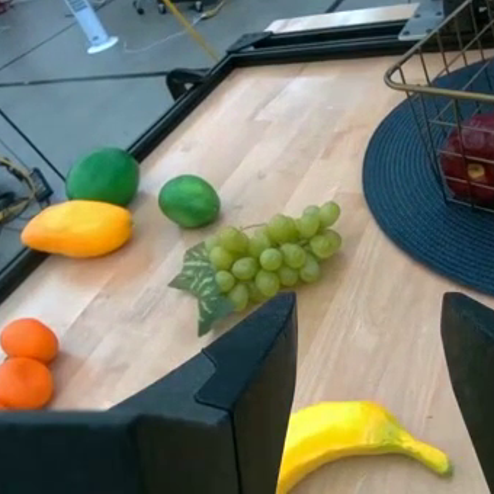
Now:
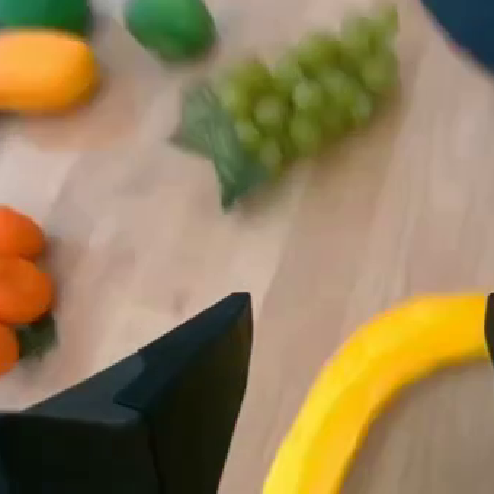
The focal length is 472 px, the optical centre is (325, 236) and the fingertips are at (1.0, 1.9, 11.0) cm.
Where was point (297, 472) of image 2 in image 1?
out of view
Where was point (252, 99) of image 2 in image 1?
[231, 257]
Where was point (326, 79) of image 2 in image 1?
[285, 248]
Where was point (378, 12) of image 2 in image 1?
[325, 207]
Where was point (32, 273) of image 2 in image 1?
[42, 372]
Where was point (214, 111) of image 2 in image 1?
[204, 263]
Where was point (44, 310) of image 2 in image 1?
[42, 403]
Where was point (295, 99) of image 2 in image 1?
[261, 259]
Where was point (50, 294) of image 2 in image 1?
[50, 392]
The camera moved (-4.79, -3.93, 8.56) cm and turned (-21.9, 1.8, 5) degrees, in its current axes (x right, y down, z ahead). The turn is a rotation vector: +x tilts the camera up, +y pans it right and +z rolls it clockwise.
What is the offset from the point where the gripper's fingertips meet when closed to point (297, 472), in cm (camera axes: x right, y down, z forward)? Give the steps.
In image 1: out of view, so can't triangulate
Depth ≈ 18.7 cm
Right of the camera = (x - centre x) × depth / focal length = (297 - 325) × 18.7 / 472 = -1.1 cm
Down from the camera = (y - centre y) × depth / focal length = (472 - 236) × 18.7 / 472 = 9.3 cm
From the fingertips = (right, down, depth) - fingertips = (-1.1, 9.3, 18.7) - (1.0, 1.9, 11.0) = (-2.1, 7.4, 7.7) cm
Would the fingertips close on that exact spot? no
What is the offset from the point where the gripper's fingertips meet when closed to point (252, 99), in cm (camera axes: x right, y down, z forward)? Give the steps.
In image 1: (231, 257)
Lens distortion: small
Corrected for the turn = (231, 257) rotated by (21.9, -1.8, -5) degrees = (204, 80)
Shift in x = 204 - 252 = -48 px
Pixels from centre = 204 - 325 = -121 px
Depth = (focal length × move right - pixels from centre × move ahead) / shift = (472 × (-4.79) - (-121) × 8.56) / (-48) = (-2260.88 - (-1035.76)) / (-48) = -1225.12 / (-48) = 25.5 cm
Right of the camera = (x - centre x) × depth / focal length = (252 - 325) × 25.5 / 472 = -3.9 cm
Down from the camera = (y - centre y) × depth / focal length = (99 - 236) × 25.5 / 472 = -7.4 cm
From the fingertips = (right, down, depth) - fingertips = (-3.9, -7.4, 25.5) - (1.0, 1.9, 11.0) = (-4.9, -9.3, 14.5) cm
Would the fingertips close on that exact spot? no
